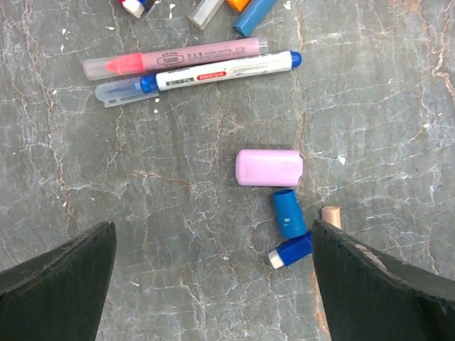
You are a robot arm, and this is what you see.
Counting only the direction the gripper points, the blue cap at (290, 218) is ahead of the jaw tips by 4 centimeters.
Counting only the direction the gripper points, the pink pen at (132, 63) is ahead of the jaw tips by 12 centimeters.
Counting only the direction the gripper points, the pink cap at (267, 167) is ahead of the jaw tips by 6 centimeters.
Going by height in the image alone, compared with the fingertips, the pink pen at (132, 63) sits higher.
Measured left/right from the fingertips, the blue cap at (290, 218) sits 5 centimeters to the right.
